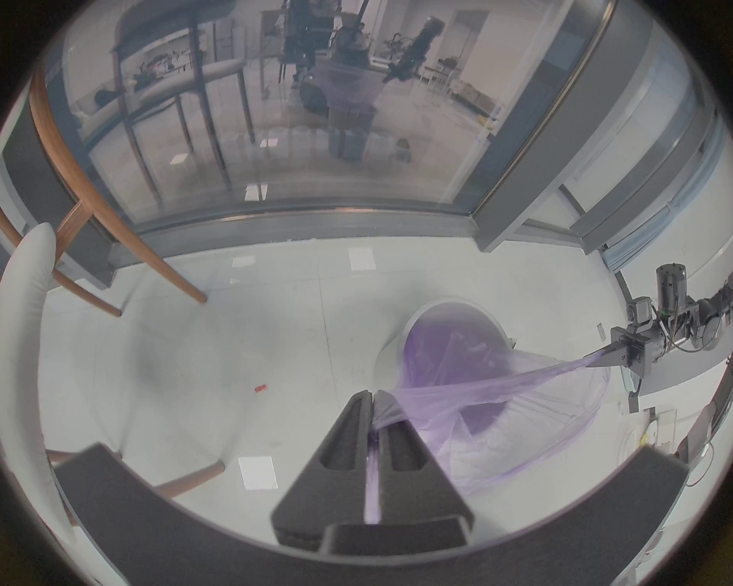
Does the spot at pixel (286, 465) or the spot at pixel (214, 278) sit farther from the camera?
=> the spot at pixel (214, 278)
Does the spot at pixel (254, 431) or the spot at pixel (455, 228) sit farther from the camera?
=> the spot at pixel (455, 228)
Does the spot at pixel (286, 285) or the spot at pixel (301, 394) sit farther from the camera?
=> the spot at pixel (286, 285)
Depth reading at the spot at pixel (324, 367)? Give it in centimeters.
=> 46.0 centimeters
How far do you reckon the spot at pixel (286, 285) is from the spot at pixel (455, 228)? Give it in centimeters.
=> 63.8 centimeters
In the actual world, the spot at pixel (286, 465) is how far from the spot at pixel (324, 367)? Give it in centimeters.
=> 25.5 centimeters
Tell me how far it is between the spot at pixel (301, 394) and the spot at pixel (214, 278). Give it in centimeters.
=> 40.7 centimeters
